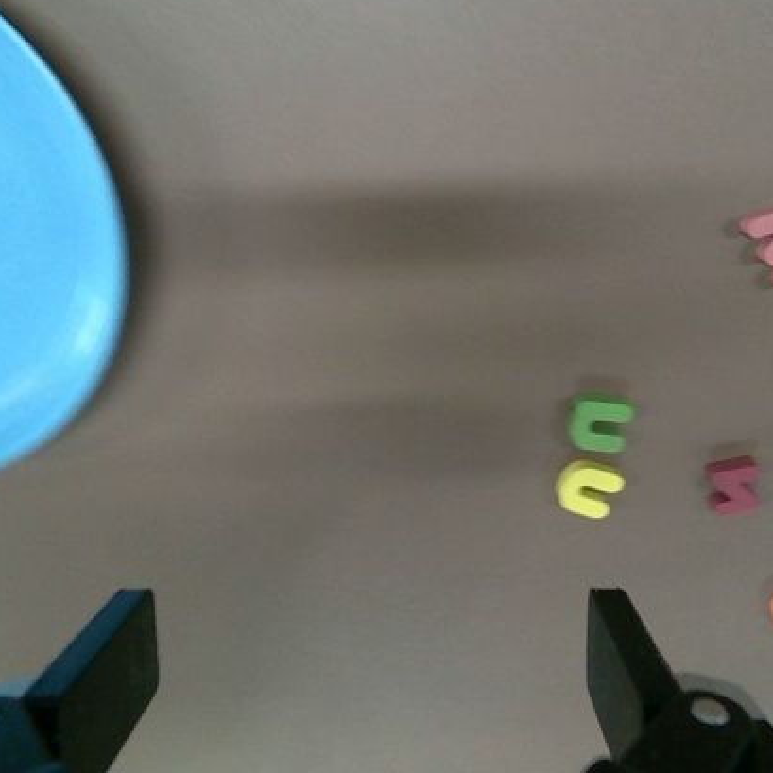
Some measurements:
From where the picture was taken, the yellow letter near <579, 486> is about 0.32 m away.
